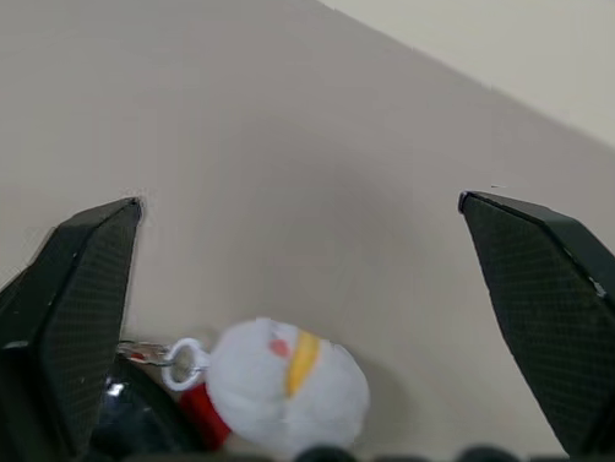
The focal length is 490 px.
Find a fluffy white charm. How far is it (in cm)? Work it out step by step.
Position in the image: (287, 389)
Endpoints: (211, 356), (362, 423)
Apparent span = √((362 - 211)² + (423 - 356)²) = 165 px
Actual span ≈ 6.3 cm
Distance = focal length × actual span / apparent span = 490 × 6.3 / 165 = 18.7 cm
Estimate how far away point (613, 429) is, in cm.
6.2
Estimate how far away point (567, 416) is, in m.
0.070
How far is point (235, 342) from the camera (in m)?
0.193
